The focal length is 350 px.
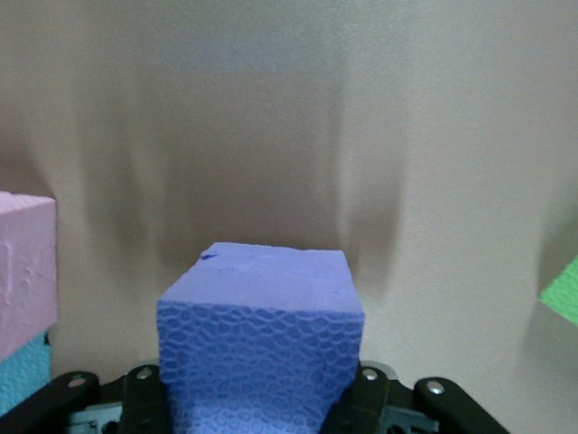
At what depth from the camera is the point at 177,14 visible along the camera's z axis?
144 millimetres

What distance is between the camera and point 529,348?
0.171 m

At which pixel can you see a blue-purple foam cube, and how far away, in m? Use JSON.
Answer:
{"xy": [263, 339], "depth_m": 0.104}

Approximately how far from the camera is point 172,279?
0.555 feet

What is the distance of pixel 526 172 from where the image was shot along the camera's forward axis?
0.154m

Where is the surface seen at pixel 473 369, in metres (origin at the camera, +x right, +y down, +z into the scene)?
(0.092, 0.075, 0.175)

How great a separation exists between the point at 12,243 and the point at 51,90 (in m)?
0.068

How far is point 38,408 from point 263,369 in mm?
62

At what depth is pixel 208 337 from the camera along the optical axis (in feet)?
0.343

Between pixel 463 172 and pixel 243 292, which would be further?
pixel 463 172

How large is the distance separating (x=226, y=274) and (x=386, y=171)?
0.083 m

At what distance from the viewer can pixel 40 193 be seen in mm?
163

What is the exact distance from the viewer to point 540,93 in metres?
0.147

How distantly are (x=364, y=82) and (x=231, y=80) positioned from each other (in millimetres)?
57

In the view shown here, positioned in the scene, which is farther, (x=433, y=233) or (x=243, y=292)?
(x=433, y=233)

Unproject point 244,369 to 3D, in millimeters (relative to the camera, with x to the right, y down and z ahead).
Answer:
(-14, 45, 106)

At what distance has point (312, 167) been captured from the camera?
156 mm

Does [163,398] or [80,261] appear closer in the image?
[163,398]
